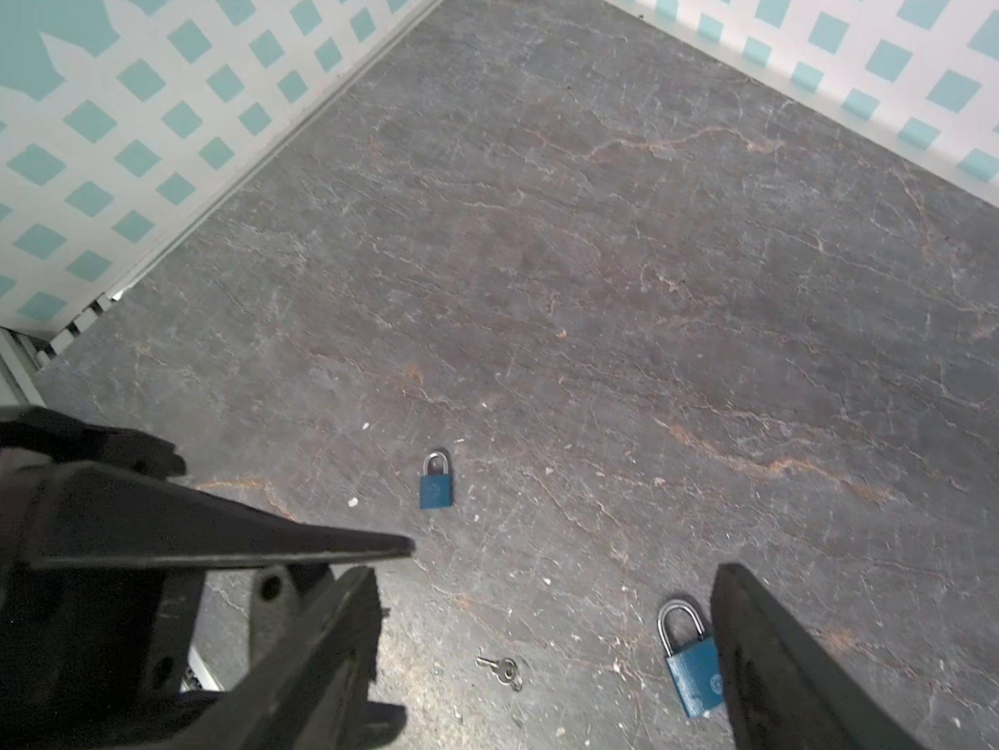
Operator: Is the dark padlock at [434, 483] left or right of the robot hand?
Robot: Left
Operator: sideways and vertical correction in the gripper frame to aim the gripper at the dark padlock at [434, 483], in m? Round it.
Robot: Left: 0.09 meters, then down: 0.18 meters
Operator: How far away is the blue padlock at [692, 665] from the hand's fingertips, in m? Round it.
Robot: 0.29 meters
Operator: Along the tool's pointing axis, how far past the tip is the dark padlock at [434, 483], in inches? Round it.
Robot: 9 inches
